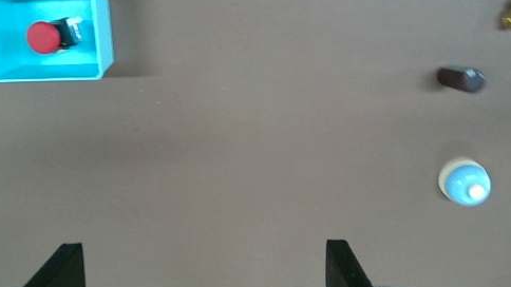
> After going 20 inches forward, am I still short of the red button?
No
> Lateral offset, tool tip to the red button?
Roughly 8.4 inches left for the red button.
